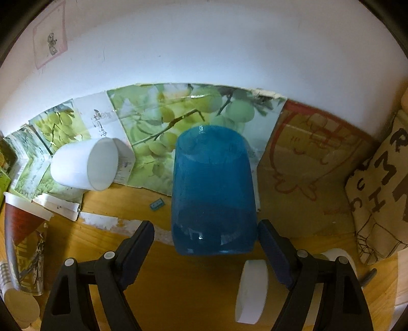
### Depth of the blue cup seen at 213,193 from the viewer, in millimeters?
Approximately 112 mm

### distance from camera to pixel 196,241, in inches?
Approximately 4.0 in

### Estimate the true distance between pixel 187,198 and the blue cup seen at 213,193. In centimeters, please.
Approximately 1.9 cm

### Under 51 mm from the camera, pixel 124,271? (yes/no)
No

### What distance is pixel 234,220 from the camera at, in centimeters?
Approximately 10.5 cm

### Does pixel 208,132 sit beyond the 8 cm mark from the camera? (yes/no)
Yes

